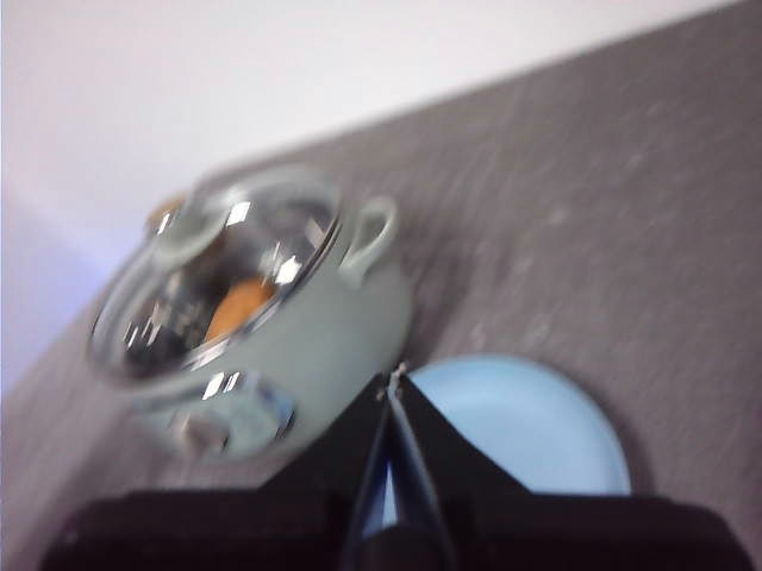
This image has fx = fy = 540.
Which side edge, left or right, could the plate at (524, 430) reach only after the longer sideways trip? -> left
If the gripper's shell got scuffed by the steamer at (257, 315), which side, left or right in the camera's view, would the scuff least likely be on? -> right
